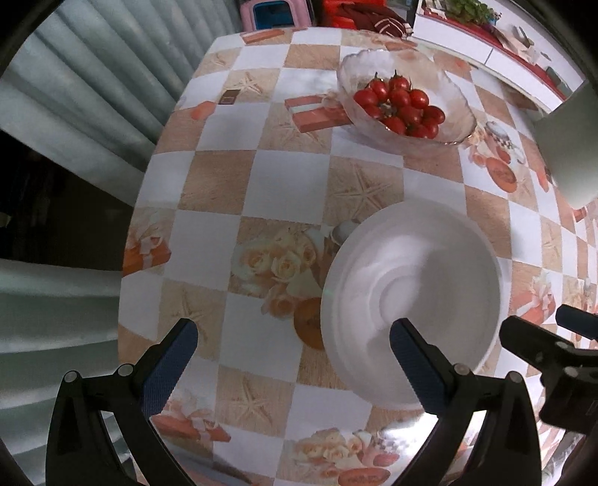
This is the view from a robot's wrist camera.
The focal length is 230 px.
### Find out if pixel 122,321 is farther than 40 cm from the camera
No

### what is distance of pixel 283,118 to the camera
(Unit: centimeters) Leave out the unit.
19.2

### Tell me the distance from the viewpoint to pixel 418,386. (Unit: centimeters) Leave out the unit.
7.1

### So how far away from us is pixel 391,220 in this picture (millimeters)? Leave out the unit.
126

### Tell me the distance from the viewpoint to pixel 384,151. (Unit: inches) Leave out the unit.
6.9

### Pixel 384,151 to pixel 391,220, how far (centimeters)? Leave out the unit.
8.8

